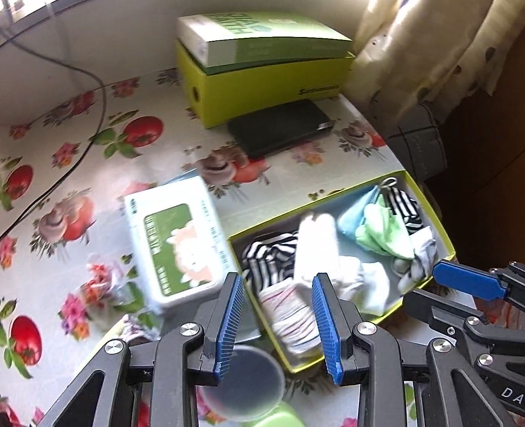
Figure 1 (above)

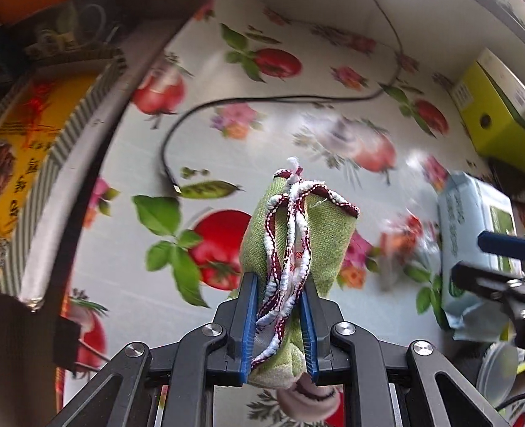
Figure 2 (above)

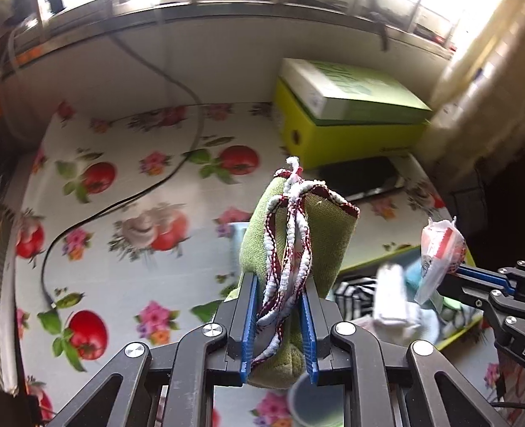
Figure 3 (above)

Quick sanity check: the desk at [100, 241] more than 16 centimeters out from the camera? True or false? True
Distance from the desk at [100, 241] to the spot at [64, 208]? 10.2 centimeters
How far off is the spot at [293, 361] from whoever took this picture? 10.8 centimeters
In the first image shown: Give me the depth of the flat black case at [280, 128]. 37.2 centimeters
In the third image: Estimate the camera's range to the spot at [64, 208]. 32.4 centimeters
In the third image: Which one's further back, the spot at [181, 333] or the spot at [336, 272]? The spot at [181, 333]
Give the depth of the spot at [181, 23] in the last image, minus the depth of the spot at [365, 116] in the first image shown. -20.3 centimeters
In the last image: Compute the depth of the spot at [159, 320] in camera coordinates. 27.4 centimeters
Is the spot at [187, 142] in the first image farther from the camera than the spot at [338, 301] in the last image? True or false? True
